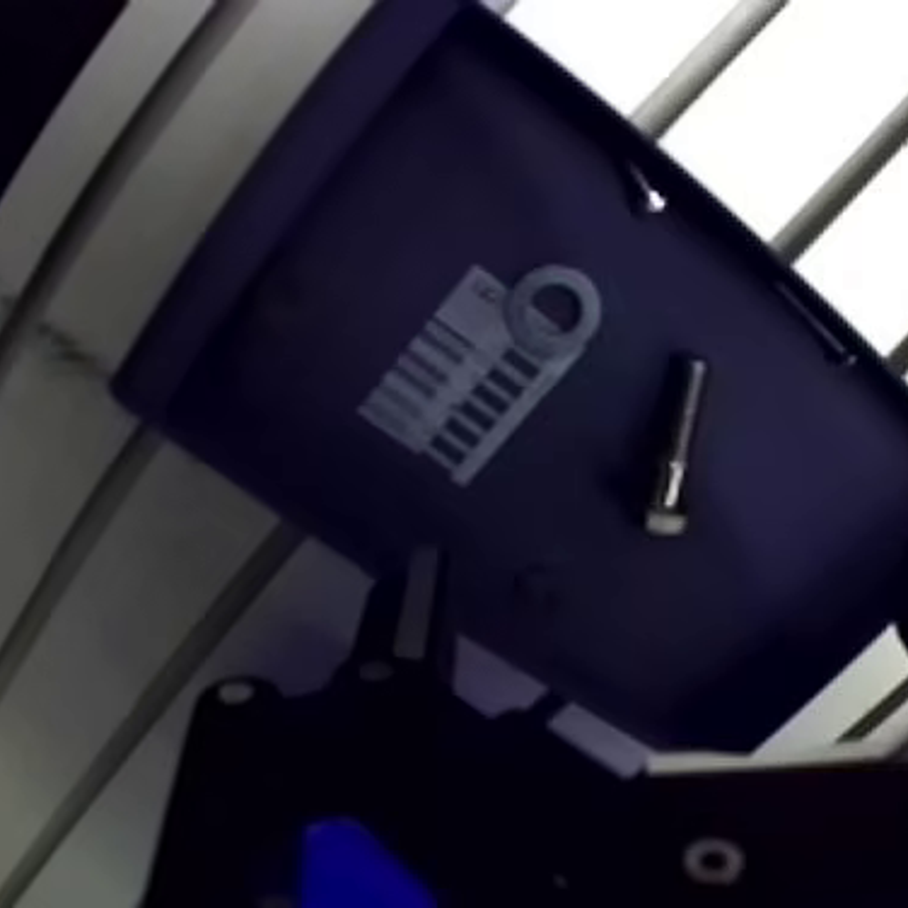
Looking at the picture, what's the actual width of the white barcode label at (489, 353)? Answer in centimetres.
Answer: 3.5 cm
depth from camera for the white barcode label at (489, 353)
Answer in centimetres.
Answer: 23.6 cm
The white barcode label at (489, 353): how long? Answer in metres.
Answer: 0.063 m
